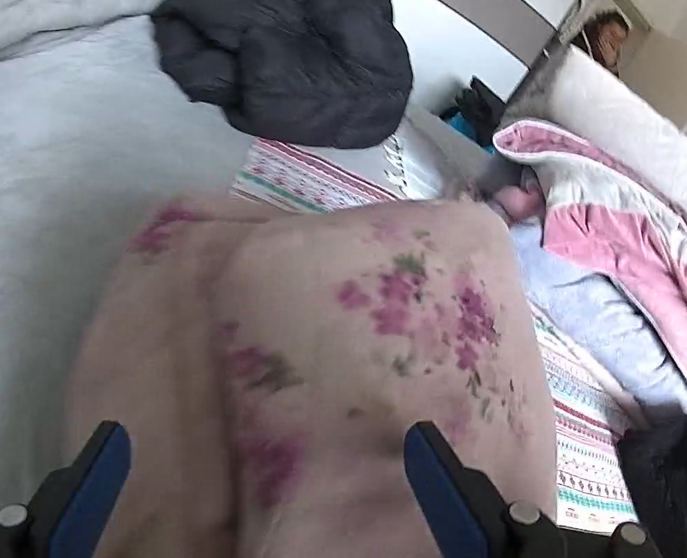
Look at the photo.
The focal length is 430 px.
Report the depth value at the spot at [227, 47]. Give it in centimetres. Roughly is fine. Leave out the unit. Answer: 52
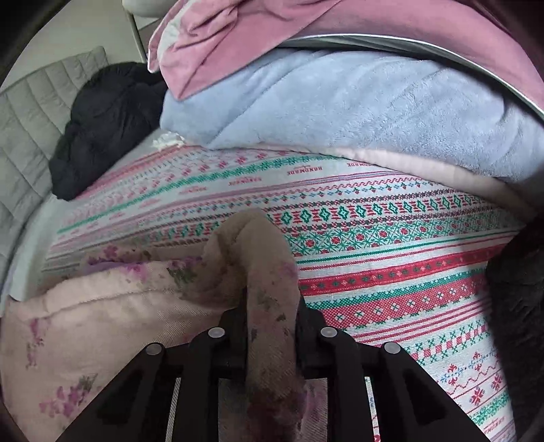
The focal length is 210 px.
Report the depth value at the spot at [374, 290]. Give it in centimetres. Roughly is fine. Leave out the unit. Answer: 13
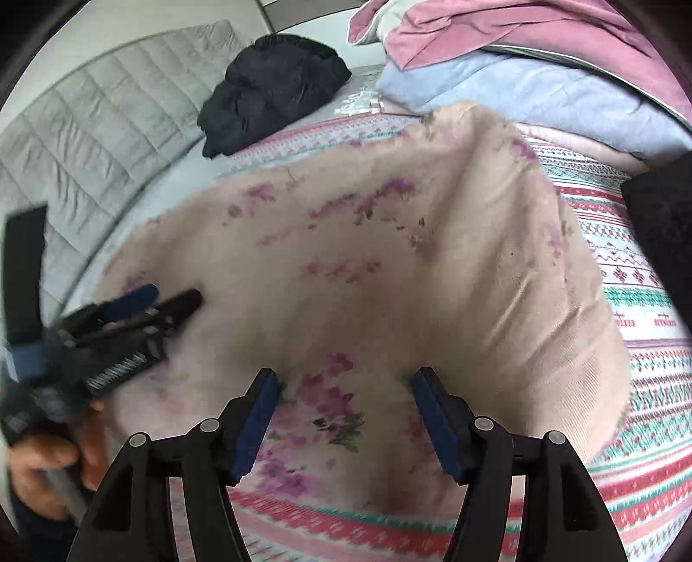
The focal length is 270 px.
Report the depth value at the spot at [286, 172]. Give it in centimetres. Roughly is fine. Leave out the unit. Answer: 23
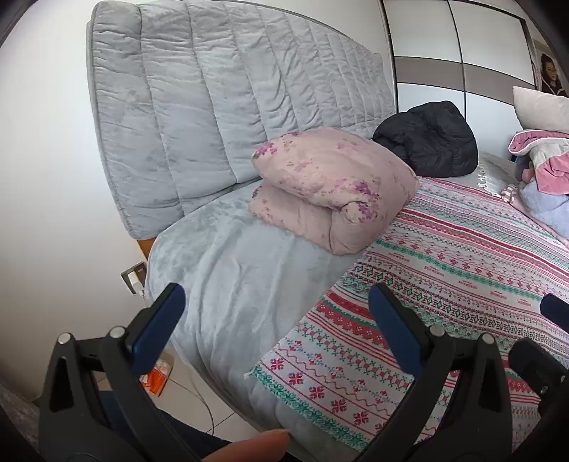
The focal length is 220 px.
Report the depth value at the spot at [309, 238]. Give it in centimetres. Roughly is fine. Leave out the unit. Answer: 38
